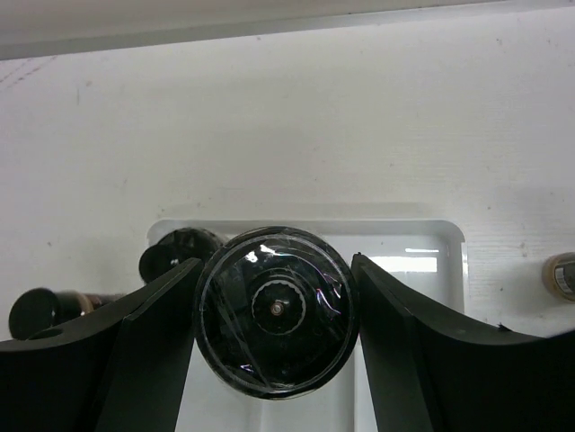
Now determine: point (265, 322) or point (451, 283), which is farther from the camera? point (451, 283)
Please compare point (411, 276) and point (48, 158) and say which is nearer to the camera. point (411, 276)
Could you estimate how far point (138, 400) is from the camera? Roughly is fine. 0.09 metres
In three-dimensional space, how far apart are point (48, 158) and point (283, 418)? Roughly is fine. 0.38 metres
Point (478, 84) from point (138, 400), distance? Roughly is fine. 0.38 metres
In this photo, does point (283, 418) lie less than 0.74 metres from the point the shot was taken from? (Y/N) Y
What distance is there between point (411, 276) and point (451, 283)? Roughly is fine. 0.03 metres
